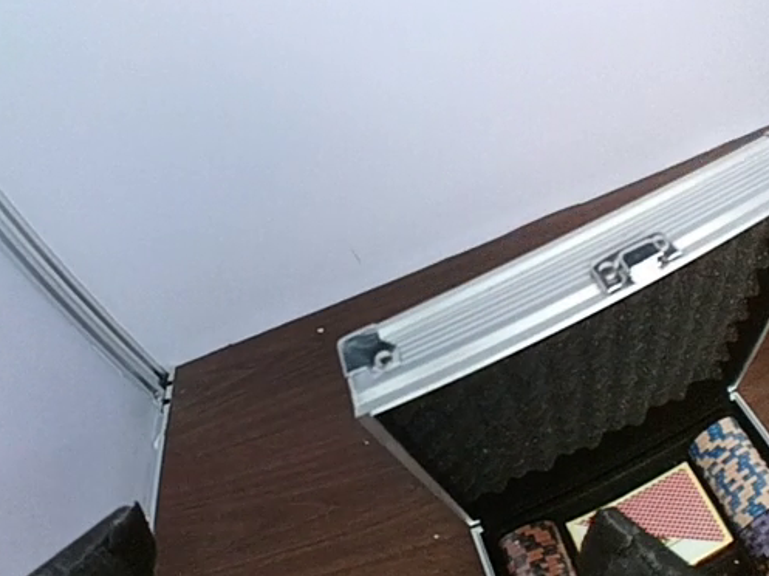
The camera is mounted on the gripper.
| the small silver aluminium briefcase offset from the gripper tips along pointing direction | 0.118 meters. |
| the small silver aluminium briefcase lateral side vs the fingertips | Right. |
| the chromed latch at (642, 260) L-R distance from jaws | Right: 0.088 meters. |
| the chromed latch at (642, 260) vert. offset from the gripper's centerline, wrist cam | Up: 0.029 meters. |
| fingertips to the chromed latch at (642, 260) along approach axis | 0.077 meters. |
